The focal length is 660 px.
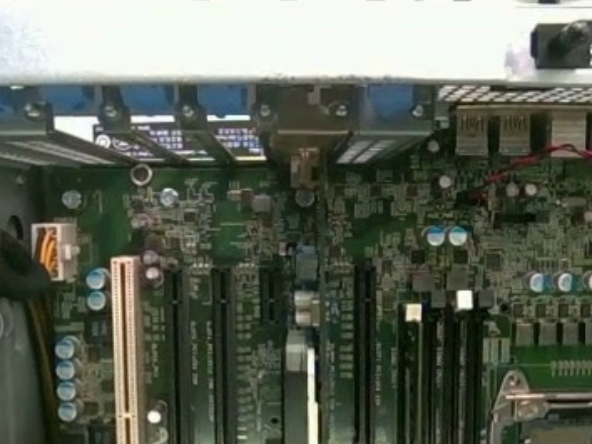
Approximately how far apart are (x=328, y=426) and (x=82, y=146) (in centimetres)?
15.8

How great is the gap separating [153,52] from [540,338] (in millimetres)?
220

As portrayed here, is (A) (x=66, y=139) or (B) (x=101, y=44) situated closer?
(B) (x=101, y=44)

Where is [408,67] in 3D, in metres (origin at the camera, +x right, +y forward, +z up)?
(0.023, 0.138, 0.032)

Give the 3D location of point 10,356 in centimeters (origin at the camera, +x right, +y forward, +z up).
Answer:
(-11.4, 26.2, -5.4)

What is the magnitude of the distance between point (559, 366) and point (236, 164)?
0.17 meters

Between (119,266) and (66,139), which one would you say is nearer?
(66,139)

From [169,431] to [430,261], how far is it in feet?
0.45

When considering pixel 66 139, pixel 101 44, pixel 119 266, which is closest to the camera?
pixel 101 44

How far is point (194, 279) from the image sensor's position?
28.7 centimetres

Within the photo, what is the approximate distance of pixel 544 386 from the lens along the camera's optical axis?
0.942 feet

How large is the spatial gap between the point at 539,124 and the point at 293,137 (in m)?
0.13

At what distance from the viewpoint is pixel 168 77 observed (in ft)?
0.46

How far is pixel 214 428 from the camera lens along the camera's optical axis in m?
0.29

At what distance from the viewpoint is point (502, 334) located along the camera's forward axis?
0.944 ft

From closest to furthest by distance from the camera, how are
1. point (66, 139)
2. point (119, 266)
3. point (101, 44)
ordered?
point (101, 44), point (66, 139), point (119, 266)

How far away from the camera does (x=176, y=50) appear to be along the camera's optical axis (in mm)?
138

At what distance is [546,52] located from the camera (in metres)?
0.14

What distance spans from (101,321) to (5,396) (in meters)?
0.05

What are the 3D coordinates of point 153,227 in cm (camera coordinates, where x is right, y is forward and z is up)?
(-6.2, 28.7, -0.3)

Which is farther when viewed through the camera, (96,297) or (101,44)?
(96,297)

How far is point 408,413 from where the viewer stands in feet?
0.94

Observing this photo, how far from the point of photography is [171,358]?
11.16 inches
